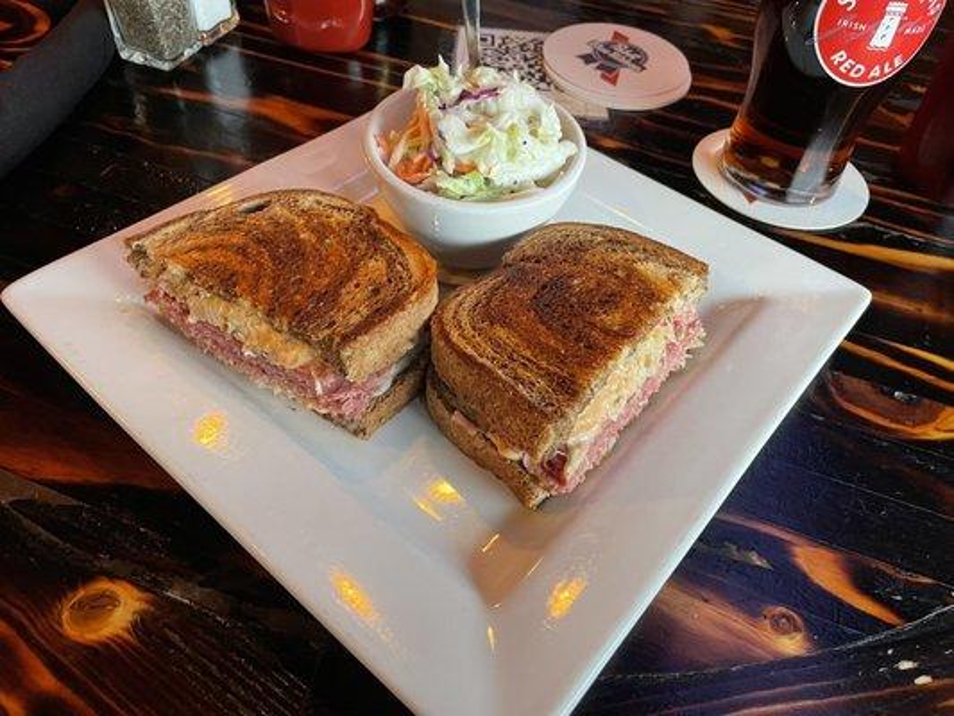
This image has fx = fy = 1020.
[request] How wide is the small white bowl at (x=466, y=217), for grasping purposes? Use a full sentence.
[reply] Measured across, the small white bowl at (x=466, y=217) comes to 4 inches.
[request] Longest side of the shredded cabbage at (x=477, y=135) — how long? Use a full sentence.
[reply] End to end, the shredded cabbage at (x=477, y=135) spans about 4 inches.
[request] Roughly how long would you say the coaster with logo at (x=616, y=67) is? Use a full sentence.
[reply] Physically, the coaster with logo at (x=616, y=67) is about 4 inches in length.
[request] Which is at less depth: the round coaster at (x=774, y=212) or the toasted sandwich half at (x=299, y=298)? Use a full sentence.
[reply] Between the round coaster at (x=774, y=212) and the toasted sandwich half at (x=299, y=298), the one that comes first in depth is the toasted sandwich half.
